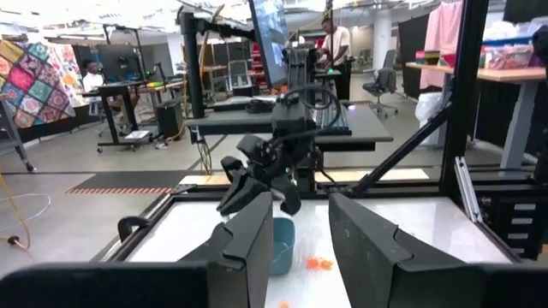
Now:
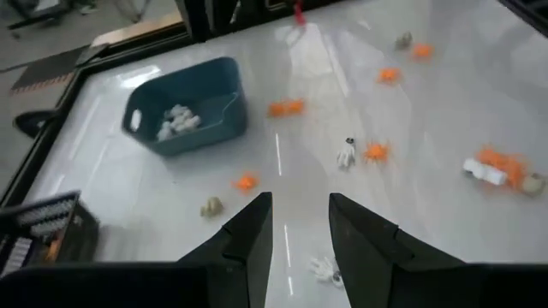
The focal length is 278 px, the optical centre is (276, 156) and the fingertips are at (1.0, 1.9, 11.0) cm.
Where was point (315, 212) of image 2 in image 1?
out of view
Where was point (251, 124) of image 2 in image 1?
[292, 268]
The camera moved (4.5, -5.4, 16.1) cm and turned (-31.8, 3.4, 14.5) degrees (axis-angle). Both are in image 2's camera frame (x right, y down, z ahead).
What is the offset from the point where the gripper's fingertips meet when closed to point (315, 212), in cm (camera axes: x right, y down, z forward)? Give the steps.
Match in image 1: out of view, so can't triangulate
Estimated depth ≈ 27.4 cm
Right of the camera = (x − centre x) × depth ÷ focal length = (315 − 276) × 27.4 ÷ 278 = 3.8 cm
Down from the camera = (y − centre y) × depth ÷ focal length = (212 − 156) × 27.4 ÷ 278 = 5.5 cm
Offset = (right, down, depth) − fingertips = (3.8, 5.5, 27.4) − (1.0, 1.9, 11.0) = (2.8, 3.6, 16.4) cm
Would closing now pinch that exact spot? no
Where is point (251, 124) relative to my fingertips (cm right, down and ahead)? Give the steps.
Match in image 1: (292, 268)
Lens distortion: small
Without the rotation = (292, 268) rotated by (31.8, -3.4, -14.5) degrees = (282, 104)
Parallax in x = 282 − 251 = 31 px
Pixels from centre = 282 − 276 = 6 px
Depth = (focal length × move right − pixels from centre × move ahead) ÷ parallax = (278 × 4.5 − 6 × 16.1) ÷ 31 = (1251 − 96.6) ÷ 31 = 1154.4 ÷ 31 = 37.2 cm
Right of the camera = (x − centre x) × depth ÷ focal length = (251 − 276) × 37.2 ÷ 278 = -3.3 cm
Down from the camera = (y − centre y) × depth ÷ focal length = (124 − 156) × 37.2 ÷ 278 = -4.3 cm
Offset = (right, down, depth) − fingertips = (-3.3, -4.3, 37.2) − (1.0, 1.9, 11.0) = (-4.3, -6.2, 26.2) cm
Would closing now pinch that exact spot? no
